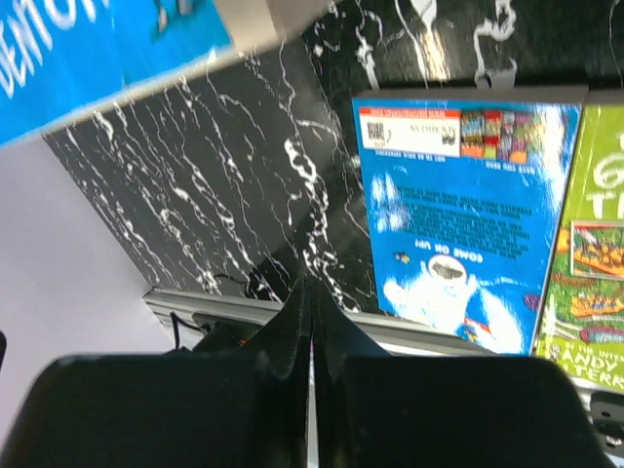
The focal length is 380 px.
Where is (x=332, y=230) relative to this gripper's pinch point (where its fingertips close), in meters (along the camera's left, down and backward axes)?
(-0.018, -0.027, -0.219)

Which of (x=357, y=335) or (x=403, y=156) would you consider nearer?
(x=357, y=335)

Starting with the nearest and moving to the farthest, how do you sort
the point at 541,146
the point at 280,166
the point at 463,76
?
the point at 541,146
the point at 463,76
the point at 280,166

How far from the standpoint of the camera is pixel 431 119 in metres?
0.23

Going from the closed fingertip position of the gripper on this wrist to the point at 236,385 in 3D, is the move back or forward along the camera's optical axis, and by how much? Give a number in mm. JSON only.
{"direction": "back", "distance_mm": 117}

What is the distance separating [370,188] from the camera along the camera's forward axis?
11.23 inches

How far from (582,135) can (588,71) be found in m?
0.04

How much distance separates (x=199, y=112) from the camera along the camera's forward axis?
37.7 centimetres

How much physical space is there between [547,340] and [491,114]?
0.554ft

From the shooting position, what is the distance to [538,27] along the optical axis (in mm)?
192

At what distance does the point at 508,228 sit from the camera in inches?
9.24

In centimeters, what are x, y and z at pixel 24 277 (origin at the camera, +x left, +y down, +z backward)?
(53.1, 7.2, -68.8)

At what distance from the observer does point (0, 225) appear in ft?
2.18

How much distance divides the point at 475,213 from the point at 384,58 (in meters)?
0.12

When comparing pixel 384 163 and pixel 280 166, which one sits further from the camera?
pixel 280 166

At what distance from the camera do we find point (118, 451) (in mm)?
29

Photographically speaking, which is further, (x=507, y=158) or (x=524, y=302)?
(x=524, y=302)

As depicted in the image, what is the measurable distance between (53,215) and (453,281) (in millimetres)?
750

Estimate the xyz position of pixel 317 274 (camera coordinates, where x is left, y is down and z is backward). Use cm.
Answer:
(-0.2, 4.0, -42.3)

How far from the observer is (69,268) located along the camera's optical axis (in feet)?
2.44

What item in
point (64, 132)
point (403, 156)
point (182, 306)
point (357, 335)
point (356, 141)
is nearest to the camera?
point (357, 335)

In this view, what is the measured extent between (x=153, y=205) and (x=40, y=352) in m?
0.41

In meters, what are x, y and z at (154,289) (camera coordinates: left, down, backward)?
(0.349, 0.110, -0.823)

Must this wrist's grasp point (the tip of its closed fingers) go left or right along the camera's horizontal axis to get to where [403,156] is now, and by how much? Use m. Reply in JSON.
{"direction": "right", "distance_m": 0.060}

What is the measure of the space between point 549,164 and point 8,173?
2.697 ft

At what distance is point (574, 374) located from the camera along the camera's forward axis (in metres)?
0.27

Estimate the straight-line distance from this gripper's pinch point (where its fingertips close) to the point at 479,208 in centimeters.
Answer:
14.4
